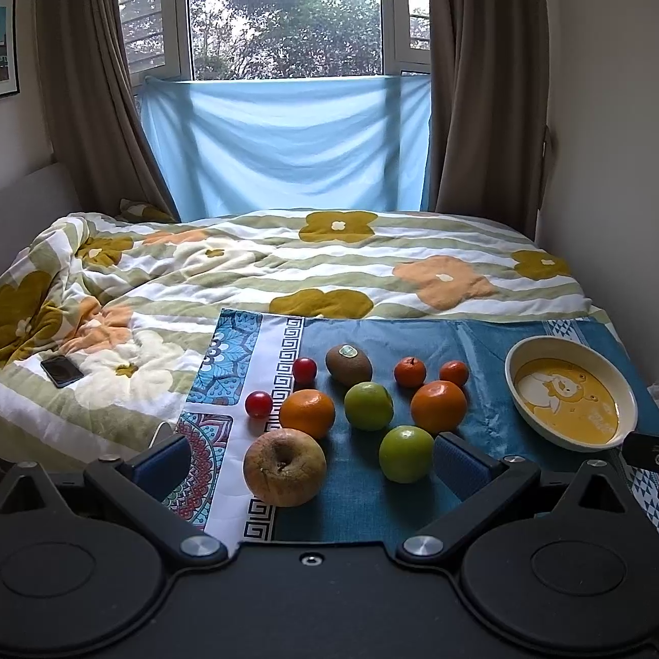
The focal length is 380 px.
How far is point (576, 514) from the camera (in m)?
0.061
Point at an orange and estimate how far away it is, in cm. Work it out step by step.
Pixel: (307, 413)
Edges: (283, 402), (333, 421)
Span in the image = √((333 - 283)² + (421 - 402)²) = 53 px
Real span ≈ 5.6 cm
Depth = focal length · real span / span in the image = 380 · 5.6 / 53 = 40.2 cm
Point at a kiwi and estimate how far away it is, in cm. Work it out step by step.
Pixel: (349, 364)
Edges: (329, 371), (368, 358)
Span in the image = √((368 - 329)² + (371 - 358)²) = 41 px
Real span ≈ 5.0 cm
Depth = focal length · real span / span in the image = 380 · 5.0 / 41 = 46.3 cm
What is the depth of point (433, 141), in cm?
139.7
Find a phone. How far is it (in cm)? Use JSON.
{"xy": [62, 371], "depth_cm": 78.2}
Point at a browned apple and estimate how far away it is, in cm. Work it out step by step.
Pixel: (285, 467)
Edges: (243, 467), (326, 467)
Span in the image = 326 - 243 = 83 px
Real span ≈ 7.3 cm
Depth = focal length · real span / span in the image = 380 · 7.3 / 83 = 33.4 cm
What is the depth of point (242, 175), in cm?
160.8
